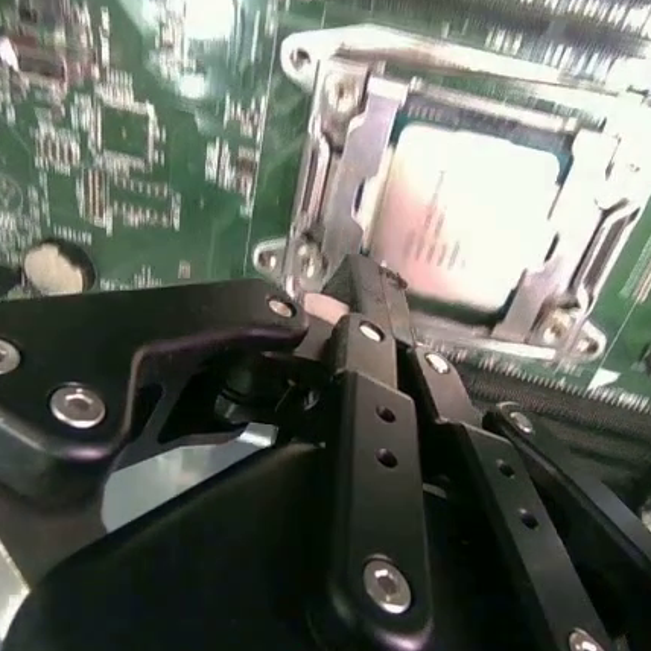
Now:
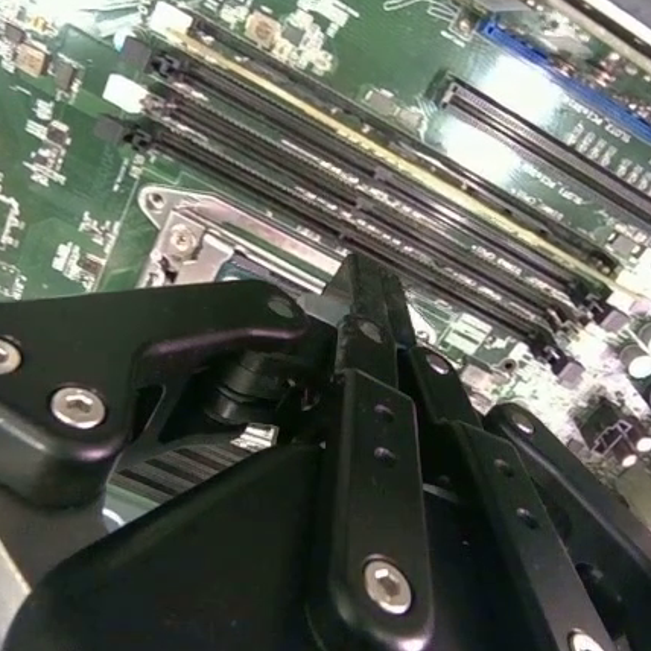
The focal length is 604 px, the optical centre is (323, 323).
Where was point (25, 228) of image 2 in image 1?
[167, 138]
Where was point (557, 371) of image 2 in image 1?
out of view
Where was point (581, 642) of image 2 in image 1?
on the gripper
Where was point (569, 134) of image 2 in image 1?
out of view
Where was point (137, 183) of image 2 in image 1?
[276, 40]
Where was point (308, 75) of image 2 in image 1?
out of view
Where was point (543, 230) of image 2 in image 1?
out of view
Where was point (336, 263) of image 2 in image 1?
[549, 74]
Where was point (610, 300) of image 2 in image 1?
out of view
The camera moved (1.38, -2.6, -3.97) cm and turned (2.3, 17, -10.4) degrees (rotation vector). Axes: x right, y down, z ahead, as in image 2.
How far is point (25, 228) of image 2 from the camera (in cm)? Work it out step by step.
Match in image 1: (167, 138)
Lens distortion: small
With the camera's turn undone = (167, 138) rotated by (-2.3, -17, 10.4) degrees = (-2, 98)
Shift in y = 98 - 228 = -130 px
Pixels from centre = 98 - 323 = -225 px
Depth = (focal length * move down - pixels from centre * move ahead) / shift = (604 * (-2.6) - (-225) * (-3.97)) / (-130) = (-1570.4 - 893.25) / (-130) = -2463.65 / (-130) = 19.0 cm
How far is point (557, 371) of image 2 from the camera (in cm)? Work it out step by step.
Match in image 1: out of view, so can't triangulate
Estimated depth ~ 18.5 cm
